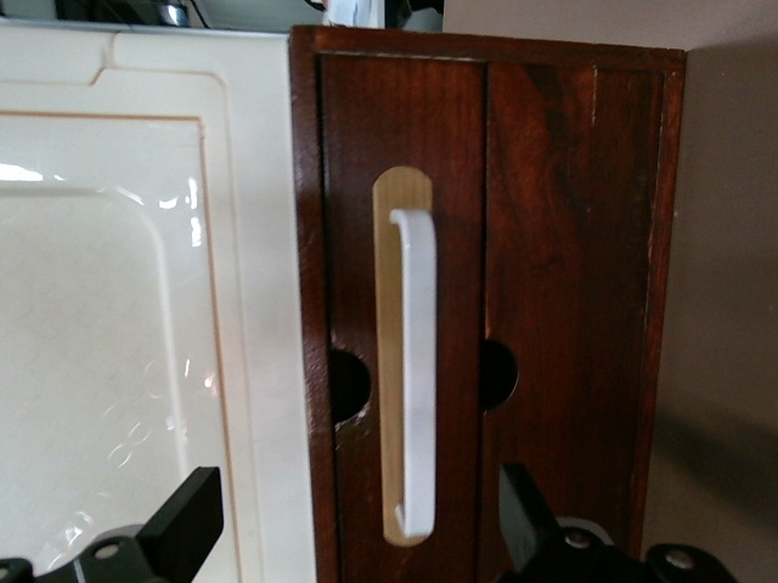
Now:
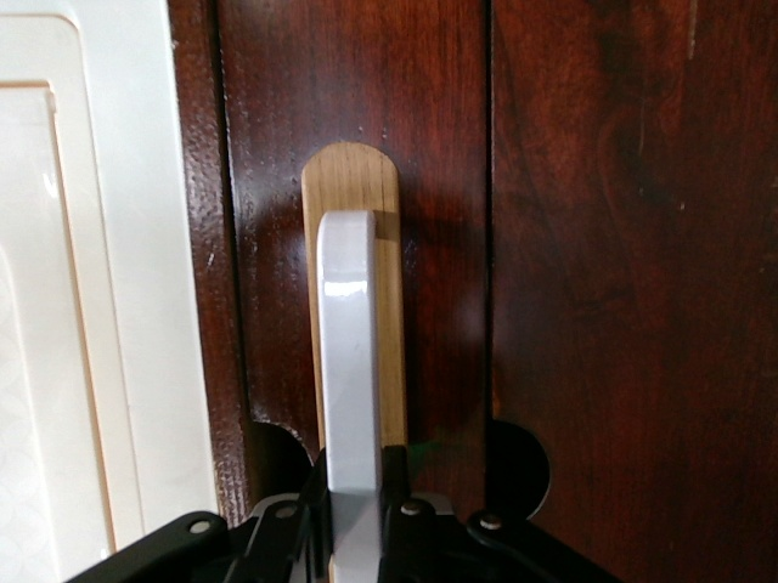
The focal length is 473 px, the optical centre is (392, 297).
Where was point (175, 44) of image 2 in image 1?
[294, 97]
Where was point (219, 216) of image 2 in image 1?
[317, 211]
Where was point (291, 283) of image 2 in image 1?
[361, 257]
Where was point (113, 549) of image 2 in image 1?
[220, 451]
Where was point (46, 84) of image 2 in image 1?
[199, 119]
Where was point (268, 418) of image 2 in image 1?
[342, 346]
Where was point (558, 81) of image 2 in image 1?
[524, 136]
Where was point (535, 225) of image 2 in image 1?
[510, 219]
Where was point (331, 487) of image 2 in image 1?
[405, 375]
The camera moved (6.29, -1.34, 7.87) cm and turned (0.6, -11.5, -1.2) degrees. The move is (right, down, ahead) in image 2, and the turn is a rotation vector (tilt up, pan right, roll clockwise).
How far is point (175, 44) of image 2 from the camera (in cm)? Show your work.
In image 1: (294, 97)
Lens distortion: small
Without the rotation = (294, 97) rotated by (-0.6, 11.5, 1.2) degrees = (395, 106)
Disparity in x = 395 - 175 = 220 px
Pixels from centre = 395 - 392 = 3 px
Depth = (focal length × move right - pixels from centre × move ahead) / disparity = (473 × 6.29 - 3 × 7.87) / 220 = (2975.17 - 23.61) / 220 = 2951.56 / 220 = 13.4 cm
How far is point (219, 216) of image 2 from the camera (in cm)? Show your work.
In image 1: (317, 211)
Lens distortion: small
Without the rotation = (317, 211) rotated by (-0.6, 11.5, 1.2) degrees = (414, 216)
Disparity in x = 414 - 219 = 195 px
Pixels from centre = 414 - 392 = 22 px
Depth = (focal length × move right - pixels from centre × move ahead) / disparity = (473 × 6.29 - 22 × 7.87) / 195 = (2975.17 - 173.14) / 195 = 2802.03 / 195 = 14.4 cm
